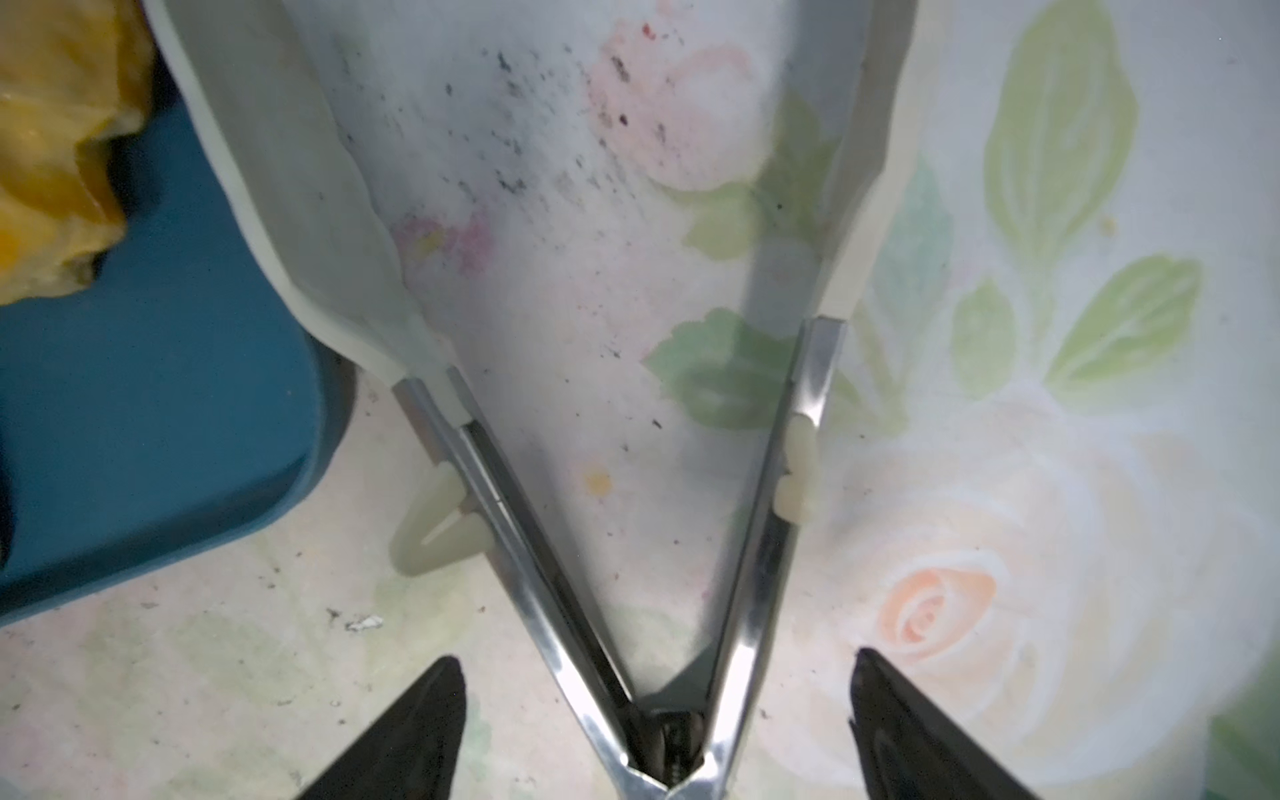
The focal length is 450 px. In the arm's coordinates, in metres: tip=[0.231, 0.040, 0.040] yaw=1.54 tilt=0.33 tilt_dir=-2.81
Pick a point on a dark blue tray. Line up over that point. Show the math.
Dark blue tray: pixel (175, 401)
Where the gripper would land: (659, 593)
Error right in the image ≈ -0.131 m
Error up in the image ≈ 0.050 m
Image right, in the arm's axes = (cos(yaw), sin(yaw)) = (cos(1.54), sin(1.54)) = (0.031, 1.000)
Image up, in the arm's axes = (-sin(yaw), cos(yaw)) = (-1.000, 0.031)
Move = error right · image right + error up · image up = -0.131 · (0.031, 1.000) + 0.050 · (-1.000, 0.031) = (-0.054, -0.129) m
New position = tip + move = (0.231, 0.040) + (-0.054, -0.129) = (0.177, -0.089) m
Distance to move = √((-0.054)² + (-0.129)²) = 0.140 m
Lined up before moving (within 0.02 m)? 0.140 ≥ 0.02, so no
